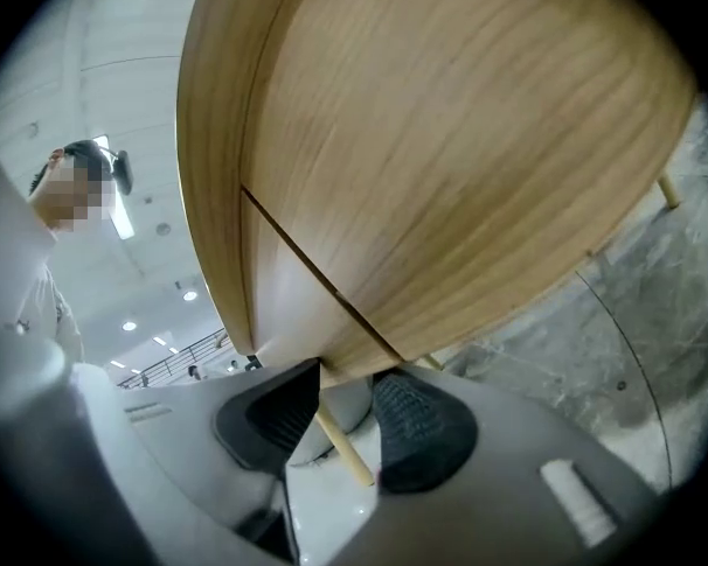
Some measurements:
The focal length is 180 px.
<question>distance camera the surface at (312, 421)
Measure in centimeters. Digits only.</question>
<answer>54.7</answer>
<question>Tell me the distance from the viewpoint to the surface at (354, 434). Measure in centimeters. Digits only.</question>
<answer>59.7</answer>
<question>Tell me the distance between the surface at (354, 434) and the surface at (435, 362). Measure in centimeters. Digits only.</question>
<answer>46.0</answer>
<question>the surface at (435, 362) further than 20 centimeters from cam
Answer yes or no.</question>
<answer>Yes.</answer>
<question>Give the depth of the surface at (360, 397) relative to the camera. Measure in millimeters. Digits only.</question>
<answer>631</answer>
